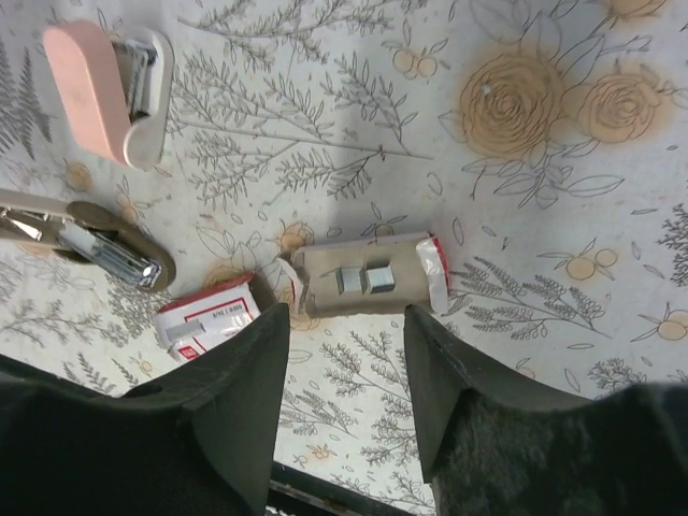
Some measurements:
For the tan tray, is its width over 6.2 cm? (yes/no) No
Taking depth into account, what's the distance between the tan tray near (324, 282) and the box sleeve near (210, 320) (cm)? 6.6 cm
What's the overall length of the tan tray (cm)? 7.6 cm
